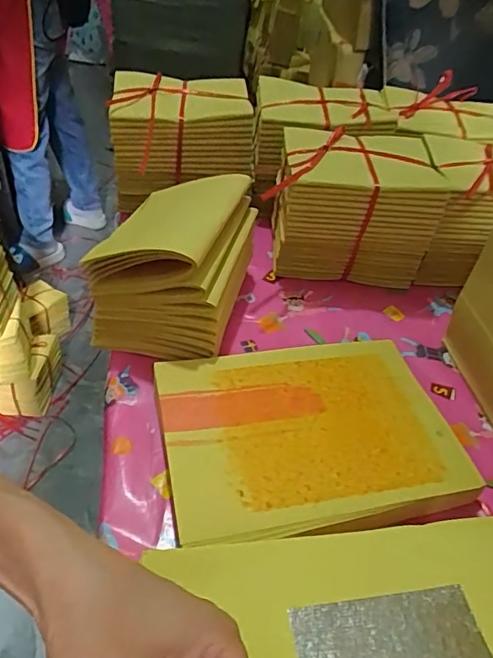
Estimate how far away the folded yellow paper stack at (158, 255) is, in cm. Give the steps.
Endpoints: (181, 183), (181, 360)
Actual size ~ 17.4 cm
Size in the image = 360 - 183 = 177 px
Focal length ~ 510 px
Depth = focal length * actual size / size in the image = 510 * 17.4 / 177 = 50.1 cm
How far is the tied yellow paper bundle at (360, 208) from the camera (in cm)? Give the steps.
Endpoints: (274, 202), (448, 202)
Actual size ~ 20.1 cm
Size in the image = 448 - 274 = 174 px
Depth = focal length * actual size / size in the image = 510 * 20.1 / 174 = 58.9 cm
